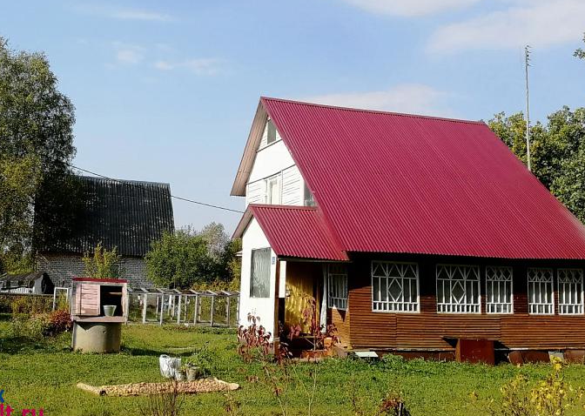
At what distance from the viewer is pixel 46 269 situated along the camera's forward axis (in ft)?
125

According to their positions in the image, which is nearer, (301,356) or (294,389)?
(294,389)

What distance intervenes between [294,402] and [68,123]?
3183 cm

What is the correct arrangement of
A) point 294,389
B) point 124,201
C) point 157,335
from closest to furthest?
1. point 294,389
2. point 157,335
3. point 124,201

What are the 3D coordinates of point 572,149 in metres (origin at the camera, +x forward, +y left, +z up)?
(29.97, -12.29, 2.59)

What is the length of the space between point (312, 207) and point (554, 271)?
733 centimetres

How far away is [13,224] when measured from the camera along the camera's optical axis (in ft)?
118

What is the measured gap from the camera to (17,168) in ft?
114

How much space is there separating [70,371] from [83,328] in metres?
3.10

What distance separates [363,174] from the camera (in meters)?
20.1

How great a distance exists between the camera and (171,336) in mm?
22290

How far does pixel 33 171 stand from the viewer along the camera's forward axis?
36306mm

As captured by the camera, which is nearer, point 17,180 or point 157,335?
point 157,335

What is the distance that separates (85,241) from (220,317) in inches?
530

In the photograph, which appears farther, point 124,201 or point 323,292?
point 124,201

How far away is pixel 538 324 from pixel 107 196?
1201 inches

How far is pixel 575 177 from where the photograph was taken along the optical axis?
23.6 metres

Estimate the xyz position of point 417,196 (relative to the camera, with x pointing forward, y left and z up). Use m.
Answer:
(19.93, -3.67, 0.35)

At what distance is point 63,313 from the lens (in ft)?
65.5

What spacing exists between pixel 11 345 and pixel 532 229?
1477 centimetres

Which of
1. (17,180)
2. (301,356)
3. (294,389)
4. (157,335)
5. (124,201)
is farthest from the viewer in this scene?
(124,201)

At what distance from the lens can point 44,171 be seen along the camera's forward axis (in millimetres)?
38363

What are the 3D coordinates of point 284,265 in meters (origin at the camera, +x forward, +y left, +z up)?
(18.67, 0.23, -1.58)
